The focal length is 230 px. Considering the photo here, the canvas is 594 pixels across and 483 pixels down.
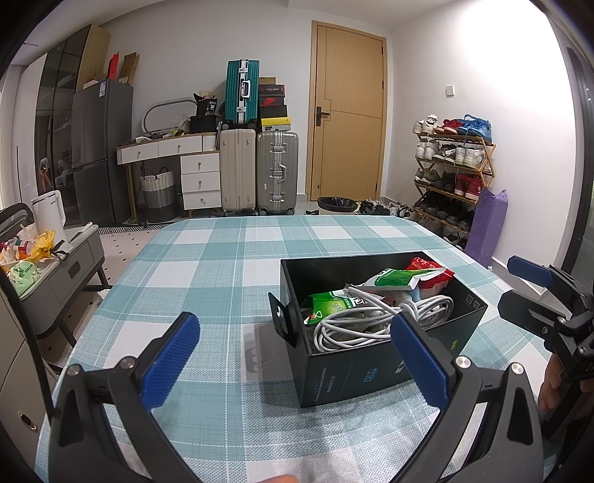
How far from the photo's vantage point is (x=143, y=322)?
0.213 m

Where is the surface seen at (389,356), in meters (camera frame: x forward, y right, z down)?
(0.137, 0.066, 0.076)

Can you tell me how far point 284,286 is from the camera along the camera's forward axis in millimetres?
198

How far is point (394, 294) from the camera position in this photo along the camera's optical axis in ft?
0.604

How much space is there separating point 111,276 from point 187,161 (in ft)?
3.661

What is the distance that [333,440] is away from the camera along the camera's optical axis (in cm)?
12.2

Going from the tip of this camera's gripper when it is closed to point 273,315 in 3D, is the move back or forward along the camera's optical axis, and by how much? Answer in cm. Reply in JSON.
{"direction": "forward", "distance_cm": 3.8}

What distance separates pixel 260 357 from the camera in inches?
7.71

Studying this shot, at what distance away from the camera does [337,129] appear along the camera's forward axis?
2223 mm

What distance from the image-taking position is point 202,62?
1.581 m

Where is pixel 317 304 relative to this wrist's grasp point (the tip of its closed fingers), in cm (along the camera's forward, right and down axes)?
(5.1, 1.8, 1.2)

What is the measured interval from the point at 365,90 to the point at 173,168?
2221 millimetres

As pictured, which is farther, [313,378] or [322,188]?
[322,188]

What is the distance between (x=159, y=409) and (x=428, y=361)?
19.4cm

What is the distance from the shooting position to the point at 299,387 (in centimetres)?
14.7

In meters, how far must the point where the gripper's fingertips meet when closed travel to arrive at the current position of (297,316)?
0.025

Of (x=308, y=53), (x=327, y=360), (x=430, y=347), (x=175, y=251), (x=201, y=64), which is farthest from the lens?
(x=308, y=53)

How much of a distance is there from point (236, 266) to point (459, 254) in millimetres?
475

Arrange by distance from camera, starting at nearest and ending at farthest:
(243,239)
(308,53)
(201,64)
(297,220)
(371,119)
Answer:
1. (243,239)
2. (297,220)
3. (201,64)
4. (308,53)
5. (371,119)

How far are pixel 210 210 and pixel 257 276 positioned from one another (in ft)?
5.678

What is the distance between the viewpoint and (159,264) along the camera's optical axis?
0.335 m

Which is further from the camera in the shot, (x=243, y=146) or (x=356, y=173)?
(x=356, y=173)

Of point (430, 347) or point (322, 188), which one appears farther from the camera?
point (322, 188)

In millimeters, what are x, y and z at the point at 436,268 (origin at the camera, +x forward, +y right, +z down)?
(203, 145, 22)

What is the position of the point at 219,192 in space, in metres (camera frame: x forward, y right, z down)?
(1.830, -0.652, -0.467)

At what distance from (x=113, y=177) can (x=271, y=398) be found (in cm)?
226.9

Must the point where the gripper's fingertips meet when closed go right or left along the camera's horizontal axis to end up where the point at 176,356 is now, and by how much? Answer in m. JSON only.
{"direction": "left", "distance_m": 0.047}
